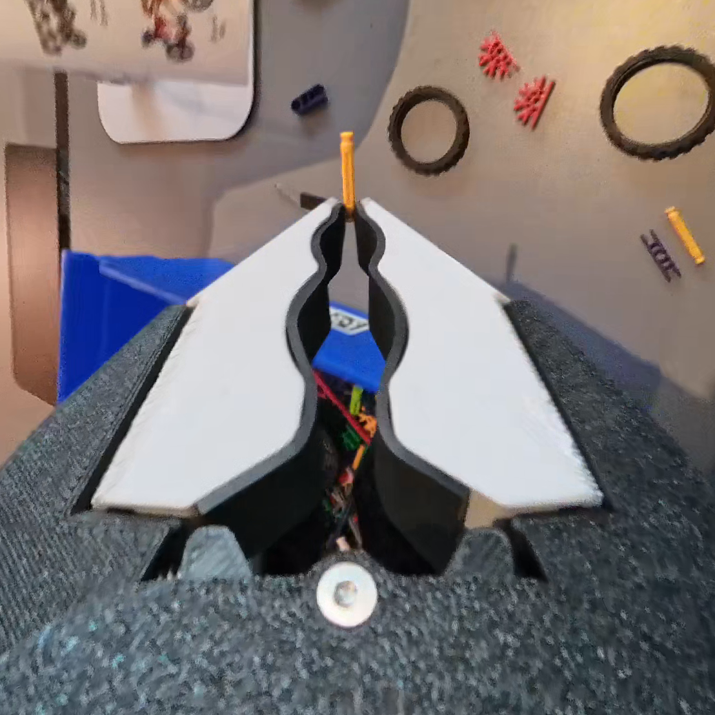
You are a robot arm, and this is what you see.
Q1. Tell me the distance from the viewpoint to the spot at (71,424). Tell me briefly.
A1. Approximately 7.6 cm.

Q2. Tell me the distance from the viewpoint to the spot at (117,330). Tell me briefly.
A2. Approximately 33.2 cm.

Q3. Tell me the distance from the viewpoint to the spot at (225,414). Tell me briefly.
A3. Approximately 7.8 cm.

Q4. Tell me the distance from the viewpoint to the spot at (646,382). Tell me briefly.
A4. Approximately 24.1 cm.

Q5. Tell me the distance from the viewpoint to the spot at (523,113). Tell me briefly.
A5. Approximately 22.9 cm.

Q6. Tell me the distance from the viewpoint to the spot at (244,206). Tell me briefly.
A6. Approximately 34.1 cm.

